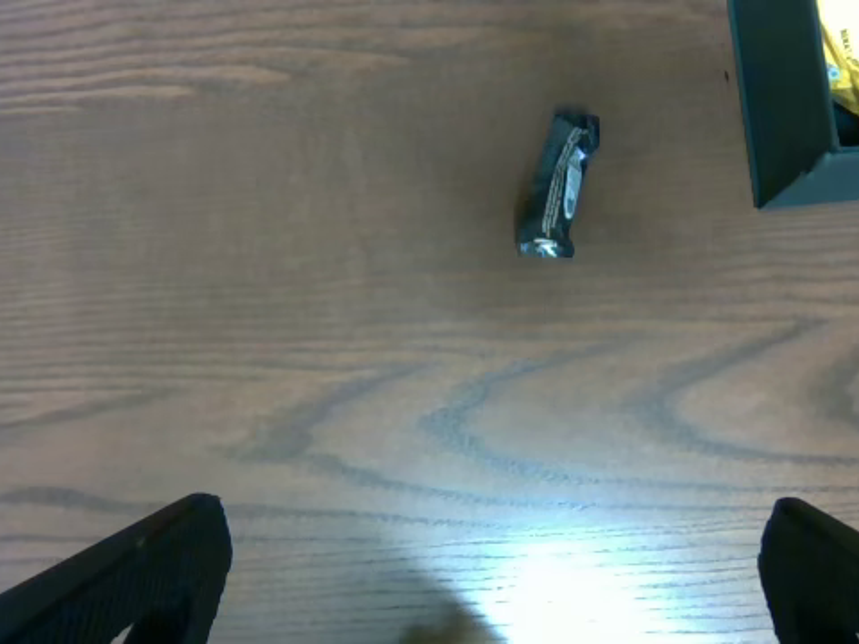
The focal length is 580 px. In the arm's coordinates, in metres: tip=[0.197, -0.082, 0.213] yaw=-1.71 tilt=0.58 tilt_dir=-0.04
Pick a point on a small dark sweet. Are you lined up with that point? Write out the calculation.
Small dark sweet: at (575, 131)
Spot straight below the gripper: (513, 434)
Offset right in the image ≈ 0.033 m
Offset up in the image ≈ 0.160 m
Image right, in the arm's axes = (cos(yaw), sin(yaw)) = (cos(-1.71), sin(-1.71)) = (-0.139, -0.990)
Image up, in the arm's axes = (-sin(yaw), cos(yaw)) = (0.990, -0.139)
Move = offset right × image right + offset up × image up = 0.033 × (-0.139, -0.990) + 0.160 × (0.990, -0.139) = (0.154, -0.055) m
New position = tip + move = (0.197, -0.082) + (0.154, -0.055) = (0.351, -0.137) m
Length of the move = √(0.154² + (-0.055)²) = 0.164 m
Lined up (within 0.02 m)? 0.164 ≥ 0.02, so no
